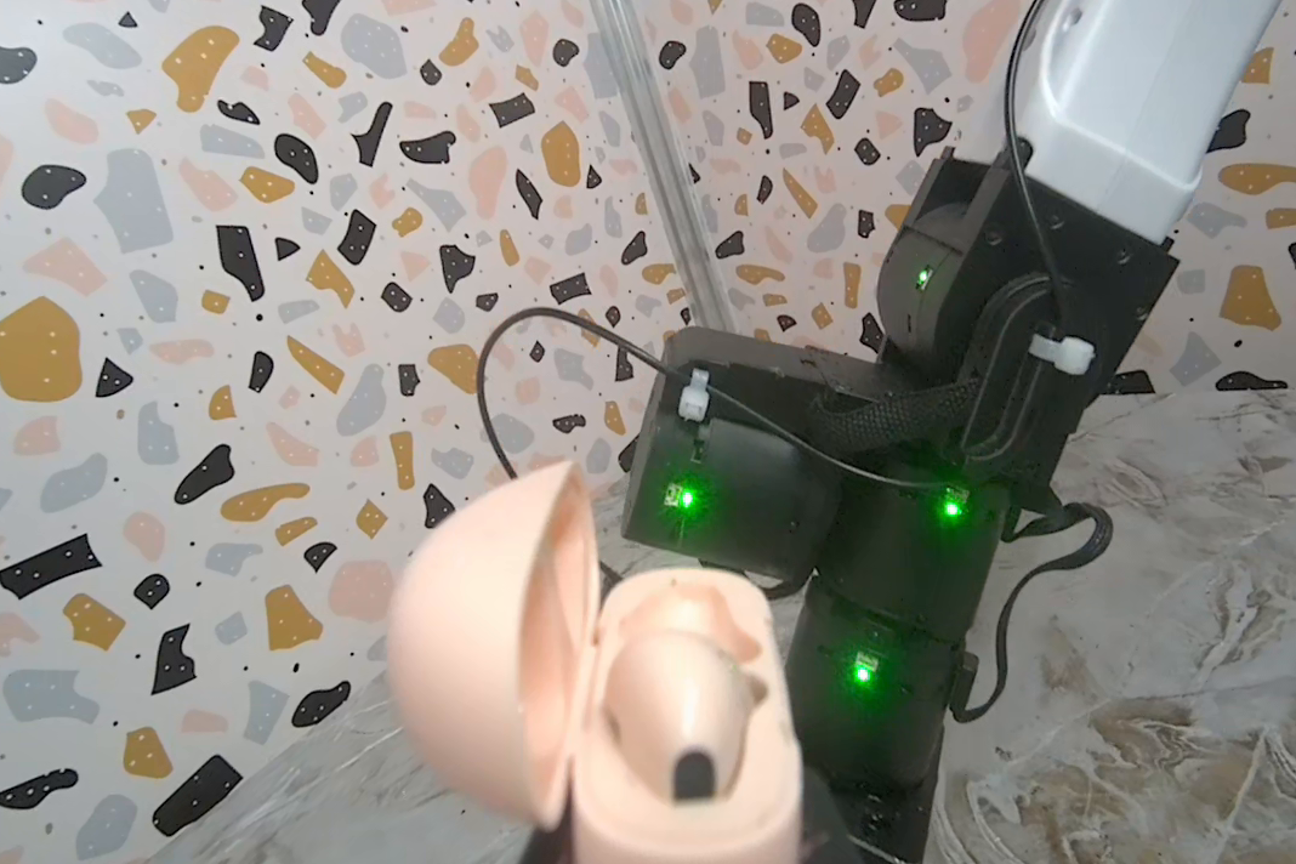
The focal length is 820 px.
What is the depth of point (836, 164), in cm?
87.0
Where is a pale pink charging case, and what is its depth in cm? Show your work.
Position in the image: (507, 641)
Edge pixels: (529, 823), (773, 642)
Size in pixels = sqrt((773 - 529)**2 + (823 - 642)**2) = 304 px
Actual size ~ 2.7 cm
Depth = focal length * actual size / size in pixels = 820 * 2.7 / 304 = 7.3 cm
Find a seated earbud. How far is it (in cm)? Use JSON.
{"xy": [693, 762], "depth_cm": 6.8}
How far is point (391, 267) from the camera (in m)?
0.75
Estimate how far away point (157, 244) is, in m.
0.61
